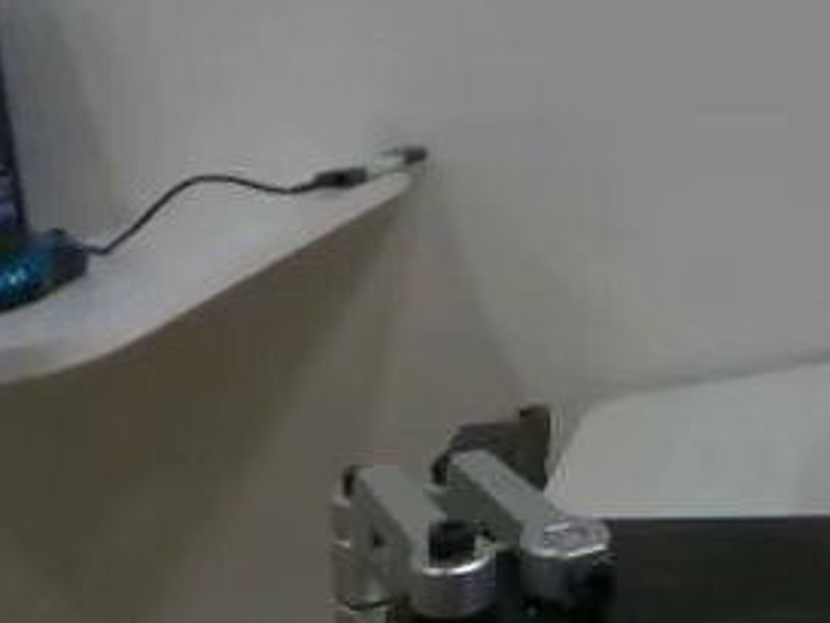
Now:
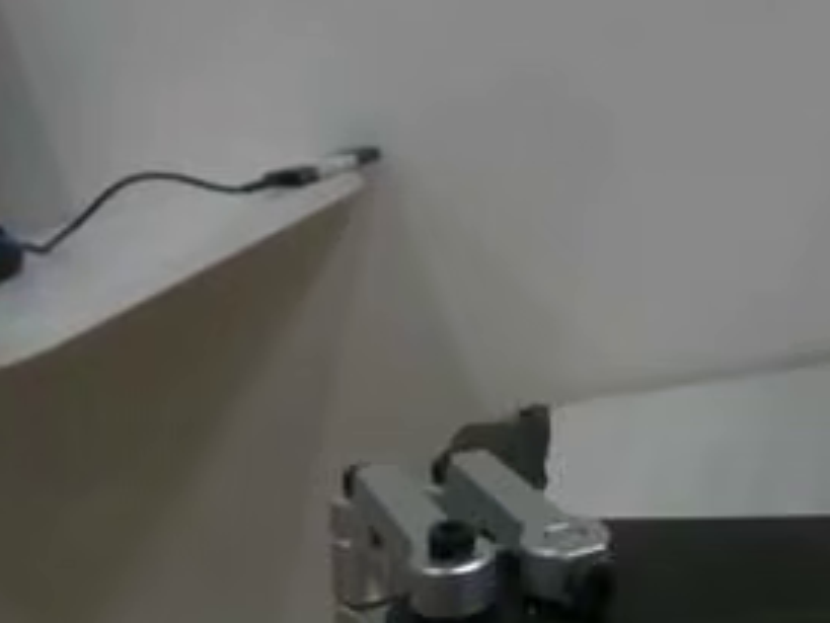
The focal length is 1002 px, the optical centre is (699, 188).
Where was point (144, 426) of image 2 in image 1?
[198, 424]
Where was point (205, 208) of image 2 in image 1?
[258, 209]
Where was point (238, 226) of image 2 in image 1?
[290, 227]
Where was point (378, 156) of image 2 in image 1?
[425, 156]
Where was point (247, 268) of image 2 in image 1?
[297, 268]
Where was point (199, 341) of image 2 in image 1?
[250, 340]
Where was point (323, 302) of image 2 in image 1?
[371, 300]
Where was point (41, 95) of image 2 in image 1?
[95, 102]
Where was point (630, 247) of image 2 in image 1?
[672, 243]
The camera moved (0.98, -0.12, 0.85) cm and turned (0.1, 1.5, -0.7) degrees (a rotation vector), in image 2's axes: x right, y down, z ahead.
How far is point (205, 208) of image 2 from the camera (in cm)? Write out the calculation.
Match in image 1: (258, 209)
Lens distortion: small
With the camera's turn undone = (258, 209) rotated by (-0.1, -1.5, 0.7) degrees = (226, 205)
Disparity in x = 226 - 205 = 21 px
Pixels from centre = 226 - 699 = -473 px
Depth = (focal length * move right - pixels from centre * move ahead) / disparity = (1002 * 0.98 - (-473) * 0.85) / 21 = (981.96 - (-402.05)) / 21 = 1384.01 / 21 = 65.9 cm
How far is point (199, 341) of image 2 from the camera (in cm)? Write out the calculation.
Match in image 1: (250, 340)
Lens distortion: small
With the camera's turn undone = (250, 340) rotated by (-0.1, -1.5, 0.7) degrees = (216, 338)
Disparity in x = 216 - 199 = 17 px
Pixels from centre = 216 - 699 = -483 px
Depth = (focal length * move right - pixels from centre * move ahead) / disparity = (1002 * 0.98 - (-483) * 0.85) / 17 = (981.96 - (-410.55)) / 17 = 1392.51 / 17 = 81.9 cm
